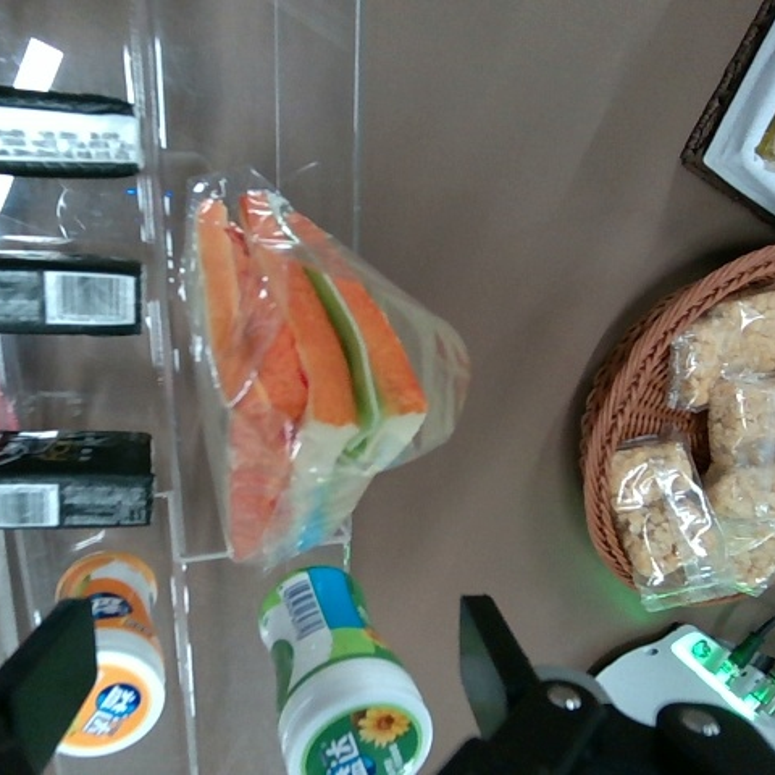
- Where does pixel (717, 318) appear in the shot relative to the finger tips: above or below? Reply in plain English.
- Pixel (717, 318) appears above the finger tips in the shot.
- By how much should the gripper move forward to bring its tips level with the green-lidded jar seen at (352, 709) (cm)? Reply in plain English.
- The remaining forward travel before the fingers are even with the green-lidded jar seen at (352, 709) is 5.2 cm.
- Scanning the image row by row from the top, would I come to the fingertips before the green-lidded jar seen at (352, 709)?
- Yes.
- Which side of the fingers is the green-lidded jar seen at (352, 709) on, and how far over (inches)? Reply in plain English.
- The side-to-side move that centers the gripper on the green-lidded jar seen at (352, 709) is 0.8 in right.
